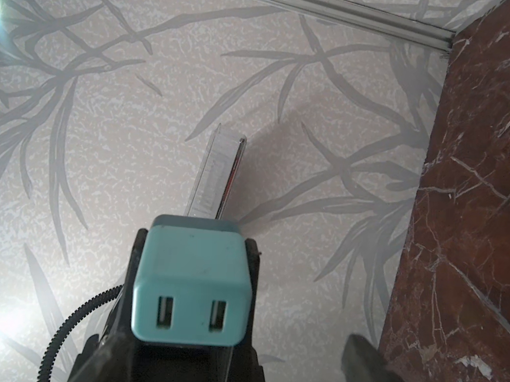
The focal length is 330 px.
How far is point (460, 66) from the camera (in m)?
0.562
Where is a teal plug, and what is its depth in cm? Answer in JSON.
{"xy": [192, 289], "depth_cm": 10.9}
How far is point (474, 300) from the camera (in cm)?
38.6
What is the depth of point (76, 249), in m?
0.690
